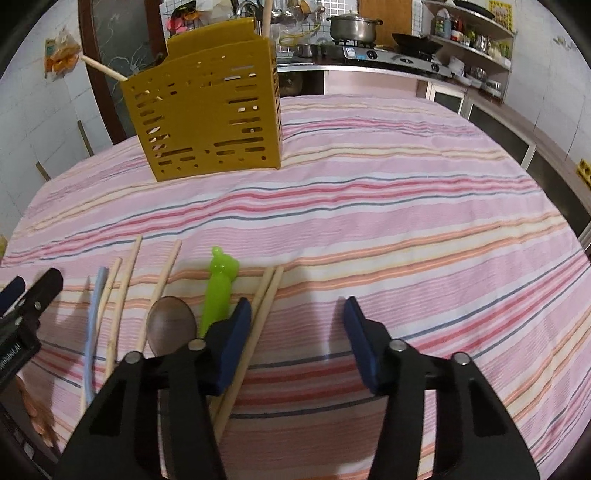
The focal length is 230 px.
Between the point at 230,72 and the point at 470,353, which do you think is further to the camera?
the point at 230,72

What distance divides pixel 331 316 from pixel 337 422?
0.06 m

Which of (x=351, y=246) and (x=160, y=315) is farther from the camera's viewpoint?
(x=351, y=246)

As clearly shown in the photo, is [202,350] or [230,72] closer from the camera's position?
[202,350]

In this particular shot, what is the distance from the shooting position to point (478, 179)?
196 mm

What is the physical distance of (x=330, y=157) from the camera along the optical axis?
8.76 inches

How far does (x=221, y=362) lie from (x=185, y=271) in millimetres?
93

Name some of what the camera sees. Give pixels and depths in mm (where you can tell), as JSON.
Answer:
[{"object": "pale blue stick", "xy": [94, 314]}, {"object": "pot", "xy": [354, 27]}, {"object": "green-handled utensil", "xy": [218, 291], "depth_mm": 127}, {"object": "yellow slotted utensil holder", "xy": [207, 118], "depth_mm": 178}, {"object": "brown spoon", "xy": [170, 325], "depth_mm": 114}]

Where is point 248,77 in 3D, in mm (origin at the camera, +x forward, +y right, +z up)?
(152, -40, 140)

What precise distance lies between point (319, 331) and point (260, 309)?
36 mm

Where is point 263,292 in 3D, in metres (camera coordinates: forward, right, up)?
(0.136, -0.020, -0.030)

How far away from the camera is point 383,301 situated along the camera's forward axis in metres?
0.13

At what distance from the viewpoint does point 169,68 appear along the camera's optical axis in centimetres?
13.3

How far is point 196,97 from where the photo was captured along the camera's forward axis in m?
0.16

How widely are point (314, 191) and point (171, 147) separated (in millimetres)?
157

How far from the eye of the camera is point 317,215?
173 mm

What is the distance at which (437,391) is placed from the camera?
6.0 cm

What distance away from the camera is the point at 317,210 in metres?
0.18
